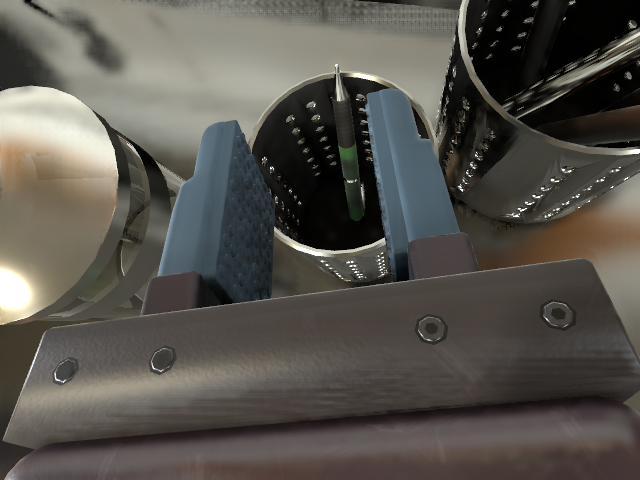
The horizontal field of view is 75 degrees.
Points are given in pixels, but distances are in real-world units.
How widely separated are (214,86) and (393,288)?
0.344 meters

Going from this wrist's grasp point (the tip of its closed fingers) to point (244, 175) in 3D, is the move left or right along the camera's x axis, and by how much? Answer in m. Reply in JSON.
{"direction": "left", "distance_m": 0.019}

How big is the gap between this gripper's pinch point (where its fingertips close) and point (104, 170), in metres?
0.087

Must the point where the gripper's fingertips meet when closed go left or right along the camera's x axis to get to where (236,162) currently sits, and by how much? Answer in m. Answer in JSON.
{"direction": "left", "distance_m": 0.020}

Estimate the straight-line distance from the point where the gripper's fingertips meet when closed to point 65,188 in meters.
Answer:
0.094

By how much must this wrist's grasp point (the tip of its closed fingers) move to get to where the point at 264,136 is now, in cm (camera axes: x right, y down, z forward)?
(-2.7, -2.7, 8.6)

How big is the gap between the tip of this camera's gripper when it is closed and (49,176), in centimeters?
9.8

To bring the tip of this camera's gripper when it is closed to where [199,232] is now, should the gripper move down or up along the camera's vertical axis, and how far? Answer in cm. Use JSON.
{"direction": "down", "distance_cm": 2.4}

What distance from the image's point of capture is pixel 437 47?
33.6 centimetres

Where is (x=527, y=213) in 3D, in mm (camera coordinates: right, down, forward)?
(136, -17, 275)

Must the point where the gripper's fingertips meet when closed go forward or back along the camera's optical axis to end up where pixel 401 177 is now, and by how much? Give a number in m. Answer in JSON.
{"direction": "back", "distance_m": 0.039}

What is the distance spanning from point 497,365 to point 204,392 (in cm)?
4.3

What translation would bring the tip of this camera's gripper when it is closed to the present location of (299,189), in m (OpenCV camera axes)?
(-0.013, -0.010, 0.169)

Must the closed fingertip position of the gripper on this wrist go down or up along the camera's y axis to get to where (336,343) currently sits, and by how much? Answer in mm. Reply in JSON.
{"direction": "down", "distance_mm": 41}

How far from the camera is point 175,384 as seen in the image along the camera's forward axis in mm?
66

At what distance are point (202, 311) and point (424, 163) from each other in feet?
0.181

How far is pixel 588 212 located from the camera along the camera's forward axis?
29.4 cm

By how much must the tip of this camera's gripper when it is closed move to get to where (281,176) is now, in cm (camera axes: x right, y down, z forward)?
(-2.2, -1.3, 12.7)

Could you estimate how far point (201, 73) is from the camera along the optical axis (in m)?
0.369

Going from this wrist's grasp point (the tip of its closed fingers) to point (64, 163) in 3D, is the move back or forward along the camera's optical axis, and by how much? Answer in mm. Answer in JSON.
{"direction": "forward", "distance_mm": 26}
